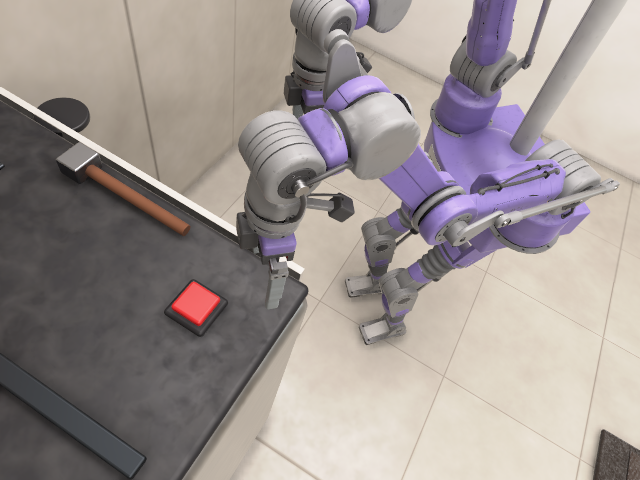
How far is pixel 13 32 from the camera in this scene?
942mm

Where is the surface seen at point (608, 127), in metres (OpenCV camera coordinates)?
(1.529, -0.596, 2.411)

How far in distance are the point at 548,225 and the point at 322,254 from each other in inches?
42.91

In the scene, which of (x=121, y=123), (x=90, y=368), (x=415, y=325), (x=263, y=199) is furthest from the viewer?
(x=415, y=325)

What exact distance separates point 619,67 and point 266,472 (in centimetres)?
237.3

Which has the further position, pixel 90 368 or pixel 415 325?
pixel 415 325

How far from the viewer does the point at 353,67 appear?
0.471 meters

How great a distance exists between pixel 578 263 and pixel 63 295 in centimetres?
217.1

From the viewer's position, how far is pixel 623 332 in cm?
197.8

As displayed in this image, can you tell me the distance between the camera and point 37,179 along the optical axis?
2.584ft

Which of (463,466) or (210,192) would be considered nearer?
(463,466)

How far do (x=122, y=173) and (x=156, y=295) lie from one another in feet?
0.958

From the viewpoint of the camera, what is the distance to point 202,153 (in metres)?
1.934

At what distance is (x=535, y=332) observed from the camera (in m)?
1.901

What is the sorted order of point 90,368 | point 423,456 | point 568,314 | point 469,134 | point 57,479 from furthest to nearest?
point 568,314 > point 423,456 > point 469,134 > point 90,368 > point 57,479

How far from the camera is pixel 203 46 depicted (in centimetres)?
154.8

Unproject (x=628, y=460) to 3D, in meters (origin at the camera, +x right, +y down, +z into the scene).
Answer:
(1.116, 0.797, 1.645)

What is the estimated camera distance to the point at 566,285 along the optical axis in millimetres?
2063

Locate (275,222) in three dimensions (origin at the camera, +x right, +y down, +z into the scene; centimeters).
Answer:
(-4.9, -1.9, 49.6)

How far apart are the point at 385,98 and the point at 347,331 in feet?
4.603

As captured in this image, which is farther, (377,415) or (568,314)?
(568,314)

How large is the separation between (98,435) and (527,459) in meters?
1.542

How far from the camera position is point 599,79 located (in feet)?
7.459
